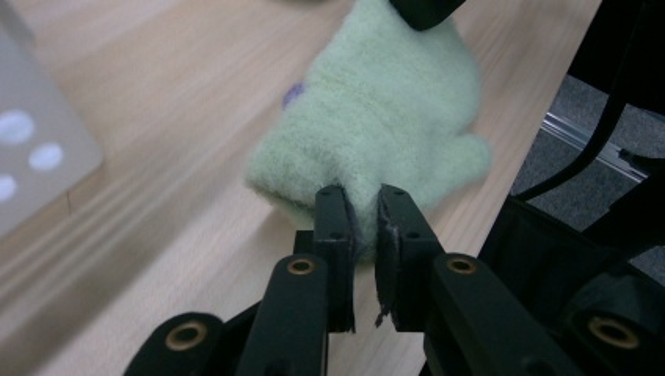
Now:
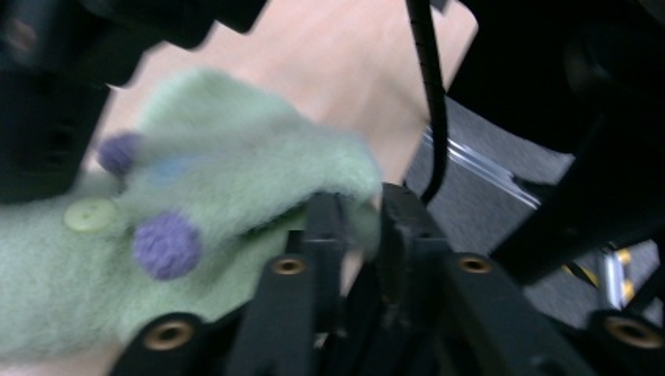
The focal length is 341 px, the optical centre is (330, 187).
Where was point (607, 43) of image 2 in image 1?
out of view
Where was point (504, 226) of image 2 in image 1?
[607, 205]
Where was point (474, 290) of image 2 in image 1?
on the gripper
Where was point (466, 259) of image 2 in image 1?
on the gripper
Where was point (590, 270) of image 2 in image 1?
out of view
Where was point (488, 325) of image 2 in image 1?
on the gripper
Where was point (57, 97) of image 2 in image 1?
moved
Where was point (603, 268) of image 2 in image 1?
out of view
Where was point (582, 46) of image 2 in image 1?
out of view
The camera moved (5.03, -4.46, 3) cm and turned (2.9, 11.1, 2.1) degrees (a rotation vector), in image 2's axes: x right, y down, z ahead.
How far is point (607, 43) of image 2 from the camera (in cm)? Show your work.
Same point in image 1: out of view, so can't triangulate
Depth by eye ≈ 20.7 cm
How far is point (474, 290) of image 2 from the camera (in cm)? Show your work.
Same point in image 1: it moves with the camera, so can't triangulate
Depth by eye ≈ 6.0 cm
